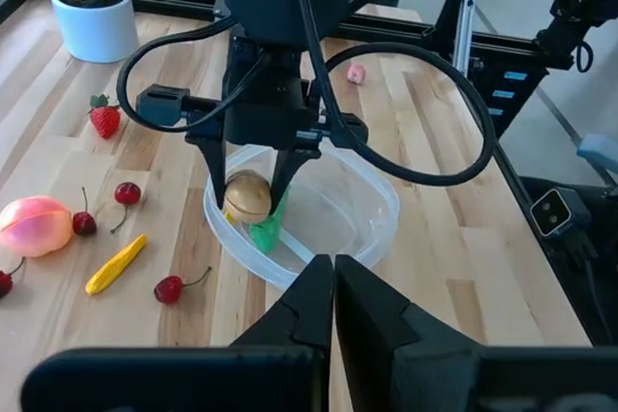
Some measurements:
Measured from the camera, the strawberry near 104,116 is 42.1 cm away.
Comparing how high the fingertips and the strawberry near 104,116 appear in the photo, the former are lower.
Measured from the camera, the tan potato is 31.4 cm away.
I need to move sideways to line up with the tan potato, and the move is 5.9 cm left.
